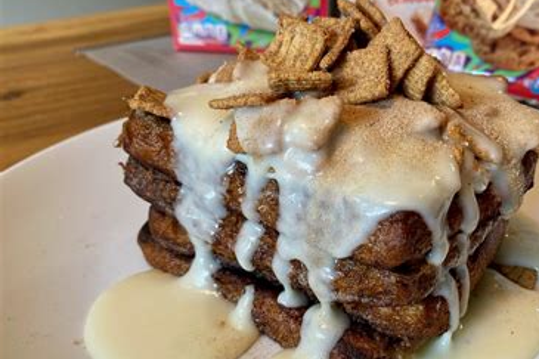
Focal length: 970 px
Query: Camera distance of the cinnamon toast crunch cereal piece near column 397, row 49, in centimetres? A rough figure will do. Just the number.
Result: 33
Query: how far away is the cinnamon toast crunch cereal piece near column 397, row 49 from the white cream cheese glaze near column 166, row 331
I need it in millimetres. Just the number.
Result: 124
